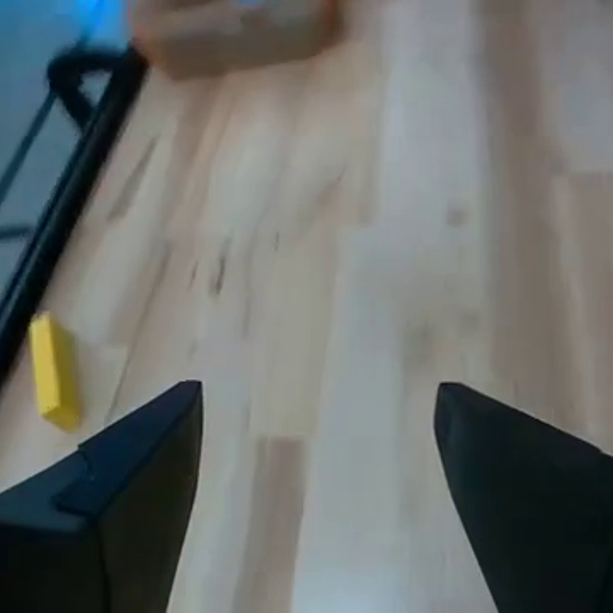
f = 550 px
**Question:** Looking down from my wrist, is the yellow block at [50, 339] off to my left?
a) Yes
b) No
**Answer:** a

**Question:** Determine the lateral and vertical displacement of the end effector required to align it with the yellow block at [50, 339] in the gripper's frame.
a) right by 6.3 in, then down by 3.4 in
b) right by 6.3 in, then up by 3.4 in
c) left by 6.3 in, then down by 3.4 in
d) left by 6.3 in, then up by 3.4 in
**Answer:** c

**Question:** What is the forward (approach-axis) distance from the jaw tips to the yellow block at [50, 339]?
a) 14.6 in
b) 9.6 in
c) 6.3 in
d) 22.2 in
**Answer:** b

